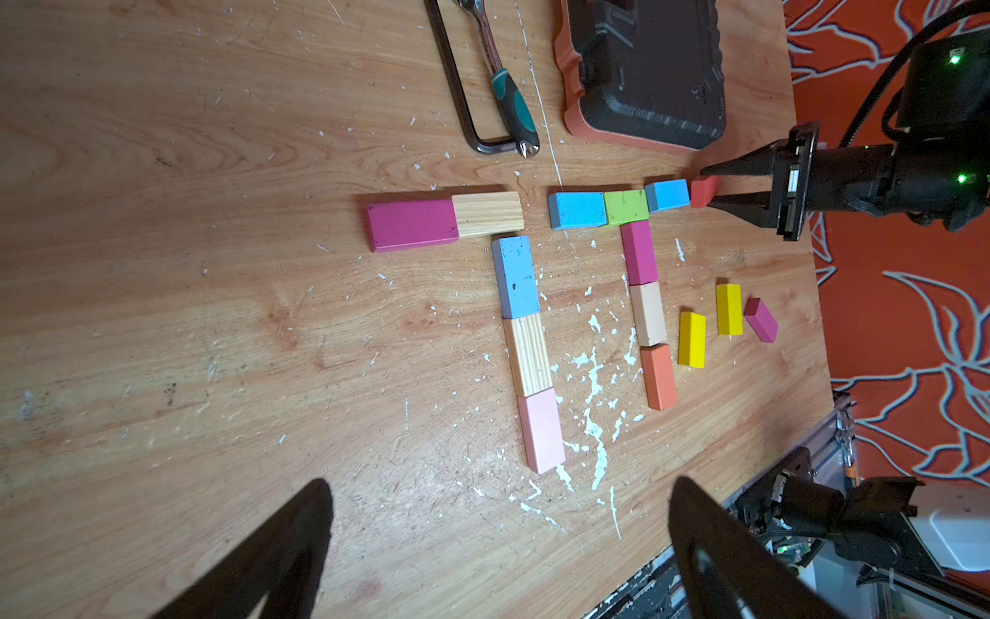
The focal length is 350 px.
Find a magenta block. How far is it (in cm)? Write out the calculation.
Position in the image: (403, 224)
Edge pixels: (369, 228), (456, 220)
Span in pixels = sqrt((456 - 369)^2 + (228 - 220)^2) = 87 px
Actual span ≈ 6.0 cm
Depth = focal length * actual span / span in pixels = 350 * 6.0 / 87 = 24.1 cm
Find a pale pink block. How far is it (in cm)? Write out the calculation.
Position in the image: (538, 407)
Edge pixels: (536, 393), (548, 470)
Span in pixels = sqrt((548 - 536)^2 + (470 - 393)^2) = 78 px
Actual span ≈ 6.1 cm
Depth = focal length * actual span / span in pixels = 350 * 6.1 / 78 = 27.4 cm
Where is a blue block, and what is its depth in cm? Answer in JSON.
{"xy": [510, 250], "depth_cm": 27.6}
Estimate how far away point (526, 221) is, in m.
0.301
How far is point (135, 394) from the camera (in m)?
0.177
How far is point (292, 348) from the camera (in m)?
0.212
